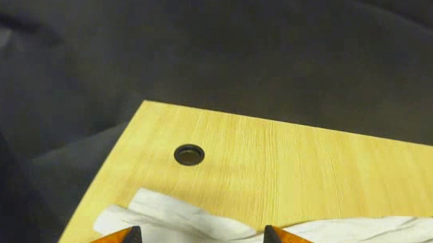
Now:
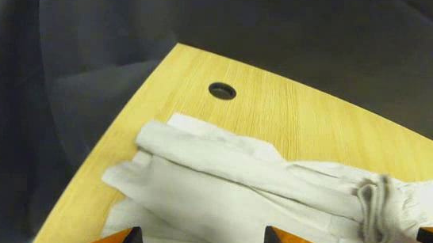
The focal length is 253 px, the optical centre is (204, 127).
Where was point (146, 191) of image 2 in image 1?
out of view
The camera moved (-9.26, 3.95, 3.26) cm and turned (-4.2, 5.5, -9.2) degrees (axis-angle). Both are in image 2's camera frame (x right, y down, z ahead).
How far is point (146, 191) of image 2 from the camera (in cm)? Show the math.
Same point in image 1: out of view, so can't triangulate
Depth by eye ≈ 26.9 cm
